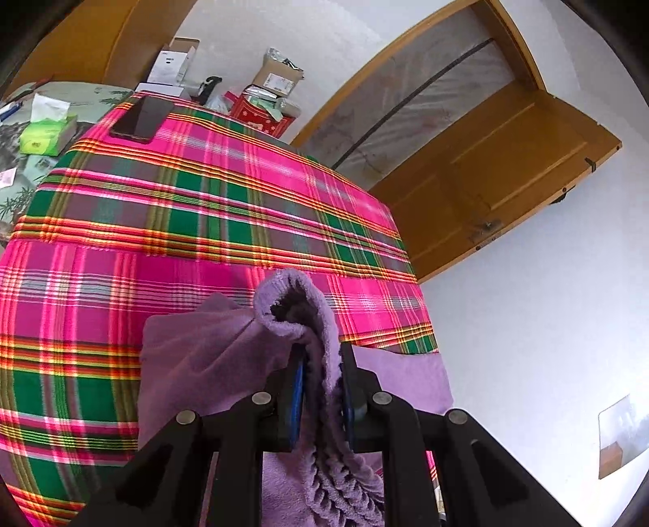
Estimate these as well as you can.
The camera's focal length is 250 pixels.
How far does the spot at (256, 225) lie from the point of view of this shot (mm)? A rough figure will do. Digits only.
335
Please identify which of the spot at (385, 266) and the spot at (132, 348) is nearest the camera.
spot at (132, 348)
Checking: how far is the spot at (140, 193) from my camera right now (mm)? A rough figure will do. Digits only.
228
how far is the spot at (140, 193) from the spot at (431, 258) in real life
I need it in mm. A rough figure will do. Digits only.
1272
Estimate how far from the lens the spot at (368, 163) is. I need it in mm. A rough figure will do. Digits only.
1773
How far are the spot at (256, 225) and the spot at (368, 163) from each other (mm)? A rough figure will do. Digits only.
1742
